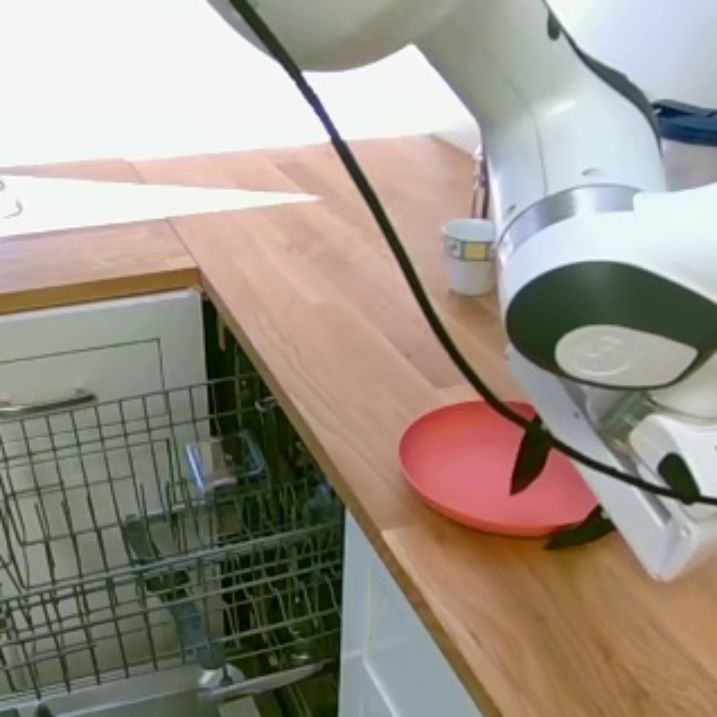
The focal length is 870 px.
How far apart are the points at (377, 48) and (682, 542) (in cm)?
36.4
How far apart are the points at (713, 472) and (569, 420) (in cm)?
11.9
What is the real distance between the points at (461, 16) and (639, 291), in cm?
15.4
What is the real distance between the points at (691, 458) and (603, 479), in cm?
9.2
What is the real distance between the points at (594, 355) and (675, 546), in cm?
17.4
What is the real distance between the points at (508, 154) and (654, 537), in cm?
26.1
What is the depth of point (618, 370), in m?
0.445
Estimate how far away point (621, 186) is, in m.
0.429
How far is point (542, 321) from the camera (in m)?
0.430
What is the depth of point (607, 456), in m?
0.579
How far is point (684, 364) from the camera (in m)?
0.438
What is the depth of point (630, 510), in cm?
57.4
